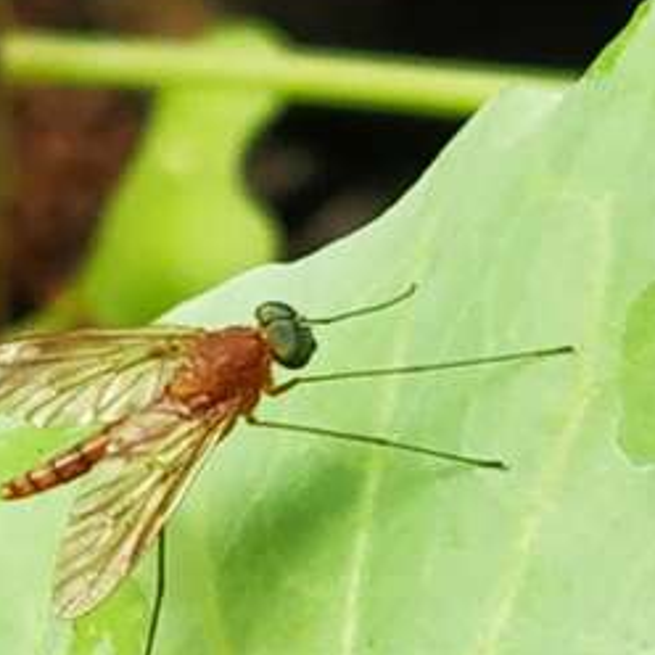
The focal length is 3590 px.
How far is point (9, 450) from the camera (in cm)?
8.5
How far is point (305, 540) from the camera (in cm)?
8.1
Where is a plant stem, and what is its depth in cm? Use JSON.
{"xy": [236, 69], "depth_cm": 11.9}
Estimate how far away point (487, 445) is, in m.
0.079
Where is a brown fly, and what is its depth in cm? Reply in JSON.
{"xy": [157, 429], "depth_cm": 8.5}
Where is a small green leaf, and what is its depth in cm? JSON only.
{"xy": [183, 199], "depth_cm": 13.6}
